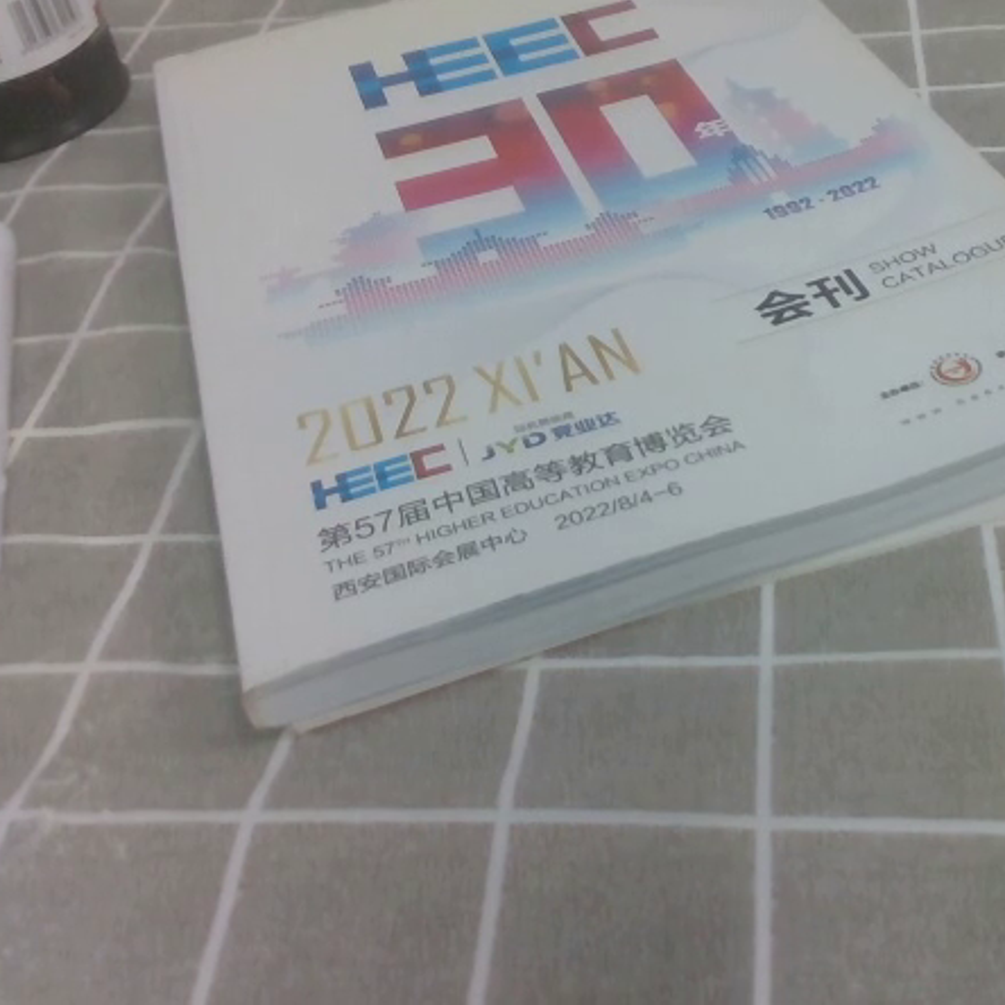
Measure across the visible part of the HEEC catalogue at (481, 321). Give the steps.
Physical size ~ 21.4 cm
Opposite edges: (202, 405), (991, 168)
Apparent size = sqrt((991 - 202)**2 + (405 - 168)**2) = 824 px
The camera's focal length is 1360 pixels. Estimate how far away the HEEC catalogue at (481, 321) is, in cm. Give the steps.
Depth = focal length * physical size / apparent size = 1360 * 21.4 / 824 = 35.3 cm
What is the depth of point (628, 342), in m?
0.333
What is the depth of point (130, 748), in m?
0.280
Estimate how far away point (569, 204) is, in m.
0.380
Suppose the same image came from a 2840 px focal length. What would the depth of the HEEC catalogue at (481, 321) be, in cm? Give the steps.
Depth = focal length * physical size / apparent size = 2840 * 21.4 / 824 = 73.8 cm
